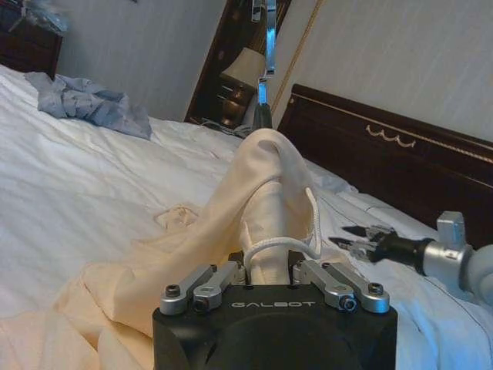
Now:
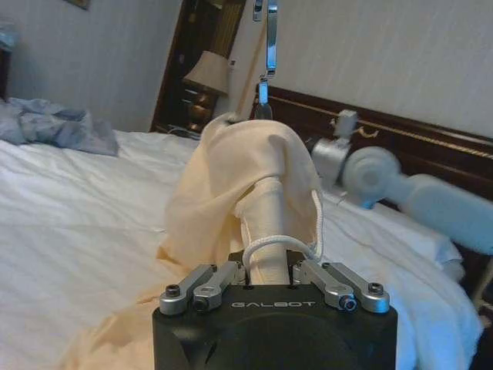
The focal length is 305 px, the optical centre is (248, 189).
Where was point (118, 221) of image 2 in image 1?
[142, 198]
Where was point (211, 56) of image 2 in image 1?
[250, 54]
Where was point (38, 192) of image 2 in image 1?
[71, 162]
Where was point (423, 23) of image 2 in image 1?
[478, 31]
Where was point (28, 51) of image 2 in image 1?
[79, 37]
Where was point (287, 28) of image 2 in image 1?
[330, 29]
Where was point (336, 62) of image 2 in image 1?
[378, 67]
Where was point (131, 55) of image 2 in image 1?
[173, 47]
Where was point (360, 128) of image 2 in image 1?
[397, 137]
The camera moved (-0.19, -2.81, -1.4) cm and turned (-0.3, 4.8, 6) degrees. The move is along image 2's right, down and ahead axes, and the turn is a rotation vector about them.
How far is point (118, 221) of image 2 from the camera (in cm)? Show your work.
Same point in image 1: (142, 198)
Lens distortion: small
Without the rotation = (142, 198) rotated by (0.3, -4.8, -6) degrees = (114, 209)
Disparity in y = 209 − 221 = -12 px
Pixels from centre = 209 − 189 = 20 px
Depth = (focal length × move down − pixels from centre × move ahead) ÷ disparity = (305 × (-2.81) − 20 × (-1.4)) ÷ (-12) = (-857.05 − (-28)) ÷ (-12) = -829.05 ÷ (-12) = 69.1 cm
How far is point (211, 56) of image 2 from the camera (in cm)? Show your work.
Same point in image 1: (250, 54)
Lens distortion: small
Without the rotation = (250, 54) rotated by (0.3, -4.8, -6) degrees = (210, 53)
Disparity in y = 53 − 56 = -3 px, too small to triangulate
Depth by eye ≈ 266.9 cm
